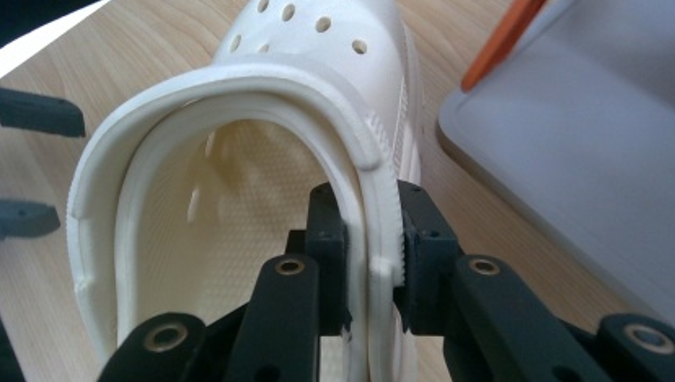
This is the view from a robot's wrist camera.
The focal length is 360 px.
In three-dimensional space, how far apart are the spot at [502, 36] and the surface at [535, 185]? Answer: about 8.1 cm
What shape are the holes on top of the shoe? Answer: Round to oval
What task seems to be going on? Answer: A gripper is grasping a white clog-style shoe by its edge.
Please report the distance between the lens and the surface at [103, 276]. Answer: about 9.9 cm
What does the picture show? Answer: Black gripper fingers pinch the edge of a white clog on a wood-grain surface, with a pale grey flat object and something orange to the right.
